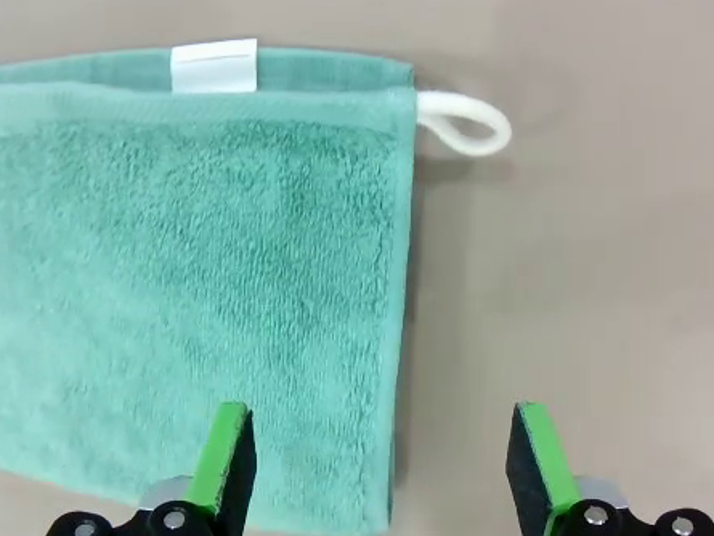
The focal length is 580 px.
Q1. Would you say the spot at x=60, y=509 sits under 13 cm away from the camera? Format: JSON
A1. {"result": false}

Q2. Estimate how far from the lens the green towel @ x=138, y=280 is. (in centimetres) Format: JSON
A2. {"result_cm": 20.8}

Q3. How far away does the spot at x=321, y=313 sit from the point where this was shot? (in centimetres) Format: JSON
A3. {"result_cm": 19.9}

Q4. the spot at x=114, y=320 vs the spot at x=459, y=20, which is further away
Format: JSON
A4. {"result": "spot at x=114, y=320"}

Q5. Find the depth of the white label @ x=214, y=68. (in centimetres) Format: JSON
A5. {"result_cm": 19.1}

